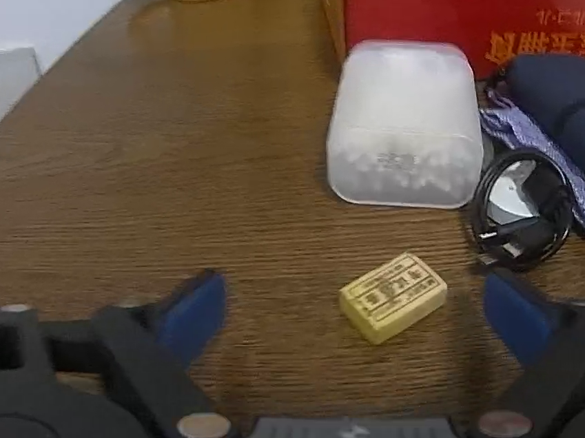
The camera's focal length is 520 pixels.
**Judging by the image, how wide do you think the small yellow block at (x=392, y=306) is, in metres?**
0.024

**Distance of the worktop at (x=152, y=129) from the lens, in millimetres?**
278

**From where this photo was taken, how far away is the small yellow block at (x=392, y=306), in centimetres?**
16.2

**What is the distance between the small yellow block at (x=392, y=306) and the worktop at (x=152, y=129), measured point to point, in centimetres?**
18.3

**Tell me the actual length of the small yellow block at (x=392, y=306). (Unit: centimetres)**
3.4

